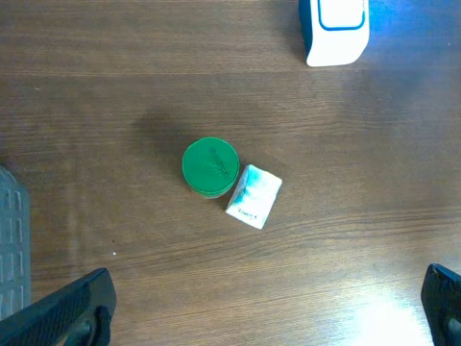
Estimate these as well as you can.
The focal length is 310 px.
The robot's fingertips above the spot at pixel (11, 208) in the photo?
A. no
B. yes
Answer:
A
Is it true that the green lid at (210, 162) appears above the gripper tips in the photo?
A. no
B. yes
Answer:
B
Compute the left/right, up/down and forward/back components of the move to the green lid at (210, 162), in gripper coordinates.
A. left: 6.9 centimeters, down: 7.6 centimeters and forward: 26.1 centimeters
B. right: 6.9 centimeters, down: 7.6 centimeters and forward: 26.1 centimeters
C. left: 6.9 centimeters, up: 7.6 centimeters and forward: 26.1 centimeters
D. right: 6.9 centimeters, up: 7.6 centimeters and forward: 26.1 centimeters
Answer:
A
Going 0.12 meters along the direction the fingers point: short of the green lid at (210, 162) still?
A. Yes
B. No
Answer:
A
